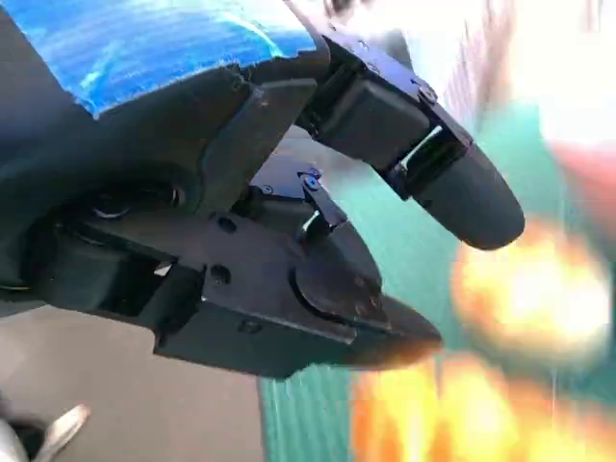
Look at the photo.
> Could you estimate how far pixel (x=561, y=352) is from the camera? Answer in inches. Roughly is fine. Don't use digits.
eight inches
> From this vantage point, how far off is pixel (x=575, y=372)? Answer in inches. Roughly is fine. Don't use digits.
eight inches
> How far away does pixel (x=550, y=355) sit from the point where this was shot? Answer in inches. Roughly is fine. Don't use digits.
eight inches
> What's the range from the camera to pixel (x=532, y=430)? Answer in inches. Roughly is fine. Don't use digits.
seven inches
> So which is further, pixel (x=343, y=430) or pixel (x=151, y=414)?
pixel (x=151, y=414)
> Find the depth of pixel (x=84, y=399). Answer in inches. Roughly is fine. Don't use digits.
thirteen inches
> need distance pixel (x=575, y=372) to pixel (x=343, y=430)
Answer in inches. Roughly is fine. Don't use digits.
five inches
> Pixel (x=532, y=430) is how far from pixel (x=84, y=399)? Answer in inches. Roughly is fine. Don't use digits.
fourteen inches
